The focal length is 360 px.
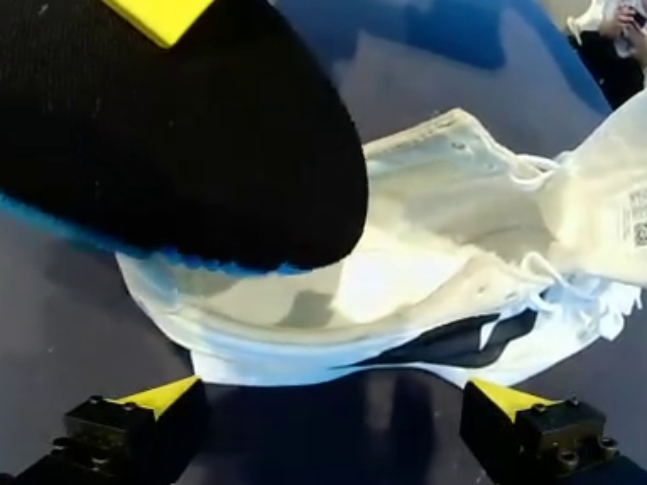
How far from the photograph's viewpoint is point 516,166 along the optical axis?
119 millimetres

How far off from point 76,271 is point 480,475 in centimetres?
28.5

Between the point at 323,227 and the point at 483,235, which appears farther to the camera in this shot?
the point at 483,235

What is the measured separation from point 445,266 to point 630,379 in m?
0.196

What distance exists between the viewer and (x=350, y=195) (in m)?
0.092

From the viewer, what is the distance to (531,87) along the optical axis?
0.312 m

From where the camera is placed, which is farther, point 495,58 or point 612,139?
point 495,58

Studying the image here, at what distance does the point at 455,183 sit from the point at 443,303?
6.2 cm

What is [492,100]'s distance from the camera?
292 millimetres

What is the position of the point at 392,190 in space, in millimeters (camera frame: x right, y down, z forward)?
(31, -23, 155)

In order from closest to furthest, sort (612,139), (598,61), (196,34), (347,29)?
(196,34)
(612,139)
(347,29)
(598,61)

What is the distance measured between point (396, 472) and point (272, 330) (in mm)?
124

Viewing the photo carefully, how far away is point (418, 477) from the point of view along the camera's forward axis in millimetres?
163

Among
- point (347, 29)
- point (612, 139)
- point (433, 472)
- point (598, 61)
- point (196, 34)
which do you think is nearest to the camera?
point (196, 34)

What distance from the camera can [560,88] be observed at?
0.320 metres

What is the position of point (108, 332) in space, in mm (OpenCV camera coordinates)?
(-130, 53, 184)

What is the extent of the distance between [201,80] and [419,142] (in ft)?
0.261

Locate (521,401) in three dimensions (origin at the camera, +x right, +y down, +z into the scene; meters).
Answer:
(0.056, 0.045, 0.084)

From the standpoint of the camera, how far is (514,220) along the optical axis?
156 millimetres

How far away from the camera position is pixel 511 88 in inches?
11.99

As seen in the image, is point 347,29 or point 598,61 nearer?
point 347,29

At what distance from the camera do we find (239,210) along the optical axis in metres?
0.063

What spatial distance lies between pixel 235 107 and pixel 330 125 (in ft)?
0.098
